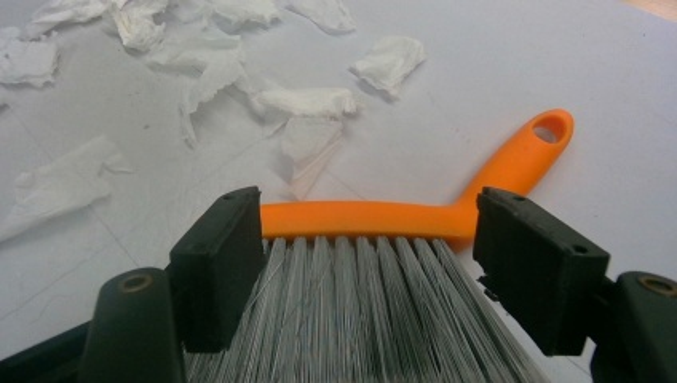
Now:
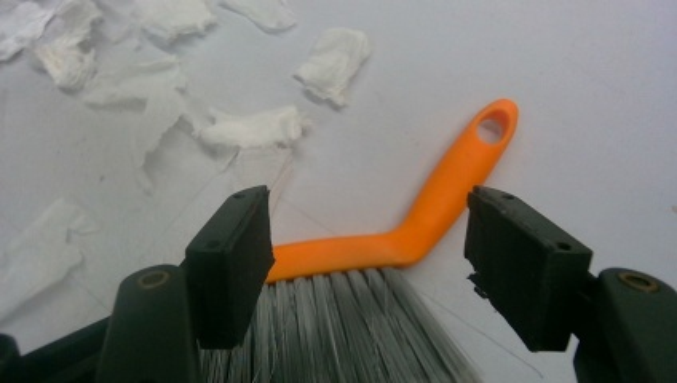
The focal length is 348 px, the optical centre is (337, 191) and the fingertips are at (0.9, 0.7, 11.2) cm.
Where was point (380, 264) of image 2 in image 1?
[432, 237]
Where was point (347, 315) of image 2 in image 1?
[392, 286]
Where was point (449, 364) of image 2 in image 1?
[510, 354]
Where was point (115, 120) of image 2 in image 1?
[171, 81]
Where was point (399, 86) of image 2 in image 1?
[452, 90]
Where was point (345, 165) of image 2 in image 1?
[394, 149]
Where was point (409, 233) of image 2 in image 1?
[462, 212]
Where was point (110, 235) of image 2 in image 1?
[143, 178]
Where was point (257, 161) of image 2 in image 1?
[309, 128]
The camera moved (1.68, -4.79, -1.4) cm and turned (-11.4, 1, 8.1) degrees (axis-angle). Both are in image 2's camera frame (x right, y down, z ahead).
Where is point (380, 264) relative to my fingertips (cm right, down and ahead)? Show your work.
In image 1: (432, 237)
Lens distortion: small
With the camera's turn undone = (432, 237) rotated by (11.4, -1, -8.1) degrees = (426, 154)
Parallax in y = 154 - 264 = -110 px
Pixels from centre = 154 - 191 = -37 px
Depth = (focal length · move down - pixels from centre · move ahead) / parallax = (348 · (-4.79) - (-37) · (-1.4)) / (-110) = (-1666.92 - 51.8) / (-110) = -1718.72 / (-110) = 15.6 cm
Right of the camera = (x - centre x) · depth / focal length = (380 - 337) · 15.6 / 348 = 1.9 cm
Down from the camera = (y - centre y) · depth / focal length = (264 - 191) · 15.6 / 348 = 3.3 cm
Offset = (right, down, depth) - fingertips = (1.9, 3.3, 15.6) - (0.9, 0.7, 11.2) = (1.0, 2.6, 4.4) cm
Between the fingers? no
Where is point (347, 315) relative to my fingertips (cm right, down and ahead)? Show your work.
In image 1: (392, 286)
Lens distortion: small
With the camera's turn undone = (392, 286) rotated by (11.4, -1, -8.1) degrees = (392, 207)
Parallax in y = 207 - 315 = -108 px
Pixels from centre = 207 - 191 = 16 px
Depth = (focal length · move down - pixels from centre · move ahead) / parallax = (348 · (-4.79) - 16 · (-1.4)) / (-108) = (-1666.92 - (-22.4)) / (-108) = -1644.52 / (-108) = 15.2 cm
Right of the camera = (x - centre x) · depth / focal length = (347 - 337) · 15.2 / 348 = 0.4 cm
Down from the camera = (y - centre y) · depth / focal length = (315 - 191) · 15.2 / 348 = 5.4 cm
Offset = (right, down, depth) - fingertips = (0.4, 5.4, 15.2) - (0.9, 0.7, 11.2) = (-0.5, 4.7, 4.0) cm
Between the fingers? no
